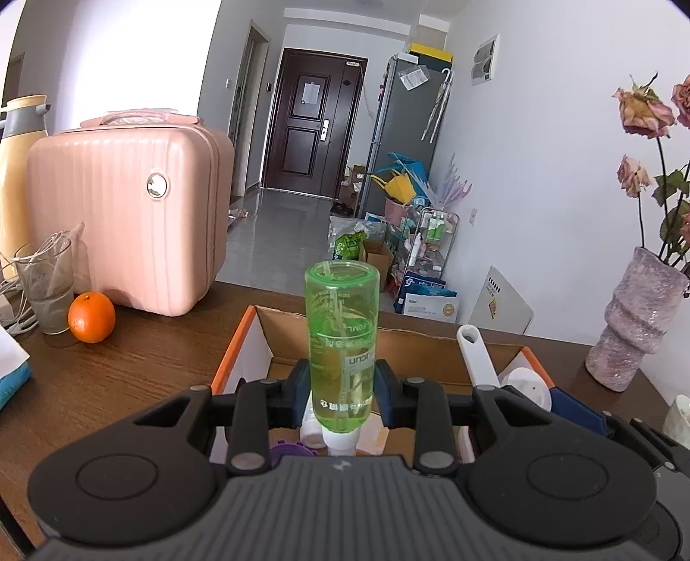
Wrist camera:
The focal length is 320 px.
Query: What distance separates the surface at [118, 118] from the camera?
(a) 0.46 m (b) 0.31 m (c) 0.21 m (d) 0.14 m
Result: (b)
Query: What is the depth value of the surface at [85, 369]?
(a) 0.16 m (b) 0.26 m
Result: (b)
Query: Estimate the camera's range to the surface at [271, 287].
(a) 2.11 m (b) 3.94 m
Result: (a)
